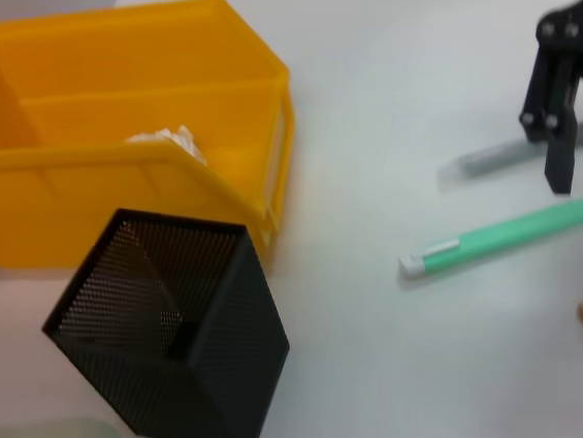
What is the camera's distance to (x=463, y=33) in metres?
0.542

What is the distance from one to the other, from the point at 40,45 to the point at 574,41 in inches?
13.54

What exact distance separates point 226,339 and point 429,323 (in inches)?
5.49

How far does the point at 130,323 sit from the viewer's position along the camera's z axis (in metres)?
0.328

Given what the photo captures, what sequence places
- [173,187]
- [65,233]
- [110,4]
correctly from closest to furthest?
[173,187] → [65,233] → [110,4]

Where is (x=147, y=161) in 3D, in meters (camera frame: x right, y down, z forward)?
(-0.078, -0.031, 0.340)

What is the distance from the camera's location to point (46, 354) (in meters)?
0.399

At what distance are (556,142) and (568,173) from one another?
0.048ft

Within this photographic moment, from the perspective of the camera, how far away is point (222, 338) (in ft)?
0.893

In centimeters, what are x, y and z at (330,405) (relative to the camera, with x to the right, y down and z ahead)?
(2.1, 10.2, 34.1)

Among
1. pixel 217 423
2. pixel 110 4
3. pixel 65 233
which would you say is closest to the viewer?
pixel 217 423

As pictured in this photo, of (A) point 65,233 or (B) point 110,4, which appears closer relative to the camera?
(A) point 65,233

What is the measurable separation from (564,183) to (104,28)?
1.011ft

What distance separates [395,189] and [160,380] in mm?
231

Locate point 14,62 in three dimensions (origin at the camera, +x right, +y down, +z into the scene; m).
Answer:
(-0.198, -0.112, 0.456)

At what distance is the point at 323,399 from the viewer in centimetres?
34.4

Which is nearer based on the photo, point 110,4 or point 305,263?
point 305,263

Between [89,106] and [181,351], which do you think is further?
[89,106]

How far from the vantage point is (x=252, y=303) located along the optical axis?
301 mm

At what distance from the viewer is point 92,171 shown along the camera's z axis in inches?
13.84

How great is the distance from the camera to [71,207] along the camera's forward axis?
380 millimetres

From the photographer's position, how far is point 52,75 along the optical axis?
46.2 cm

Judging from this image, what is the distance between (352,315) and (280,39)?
1.031 feet
